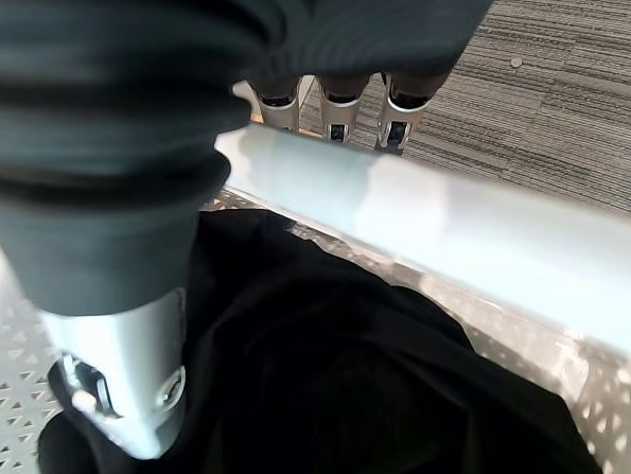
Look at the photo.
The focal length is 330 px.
<question>From where this photo was taken, how far away is point (398, 353)?
1: 14 cm
2: 7 cm</question>
<answer>1</answer>
<question>Give the depth of point (556, 116) relative to the camera.
1: 57 cm
2: 83 cm</question>
<answer>1</answer>
<question>Depth of point (512, 406) minus depth of point (414, 197)? Round it.</question>
<answer>3 cm.</answer>
<question>Point (208, 472) — depth?
1: 10 cm
2: 46 cm
3: 22 cm</question>
<answer>1</answer>
<question>What distance is point (614, 129) from the camera at?
1: 53 cm
2: 88 cm</question>
<answer>1</answer>
<question>Please report the distance between the lens and point (410, 220).
1: 15 cm
2: 9 cm</question>
<answer>2</answer>
